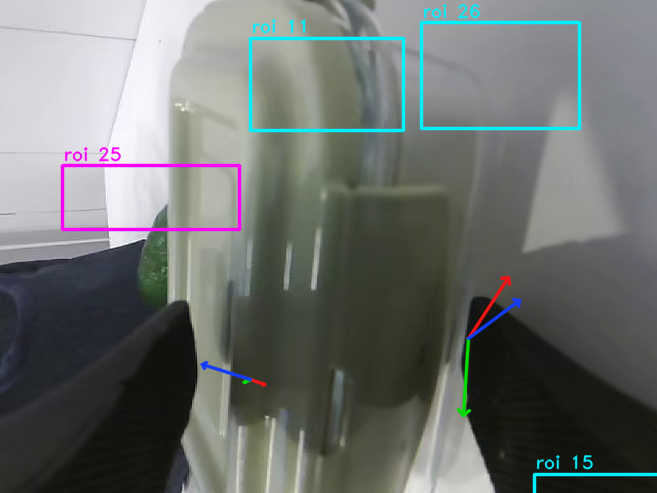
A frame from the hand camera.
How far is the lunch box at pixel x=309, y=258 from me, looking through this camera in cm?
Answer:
9.1
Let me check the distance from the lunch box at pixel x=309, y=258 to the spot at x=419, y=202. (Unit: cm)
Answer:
2.2
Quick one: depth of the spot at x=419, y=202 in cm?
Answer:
9.2
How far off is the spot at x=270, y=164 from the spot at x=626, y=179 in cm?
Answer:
6.3
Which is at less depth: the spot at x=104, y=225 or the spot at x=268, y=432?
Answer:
spot at x=268, y=432
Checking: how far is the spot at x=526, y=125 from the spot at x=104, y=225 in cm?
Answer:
137.5
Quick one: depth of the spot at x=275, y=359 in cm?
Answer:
10.0
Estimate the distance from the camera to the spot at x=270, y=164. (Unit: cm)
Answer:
9.4
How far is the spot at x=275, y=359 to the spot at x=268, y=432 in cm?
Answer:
1.7
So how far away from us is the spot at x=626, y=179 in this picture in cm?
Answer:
8.9
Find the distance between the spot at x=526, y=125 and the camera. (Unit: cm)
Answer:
10.7
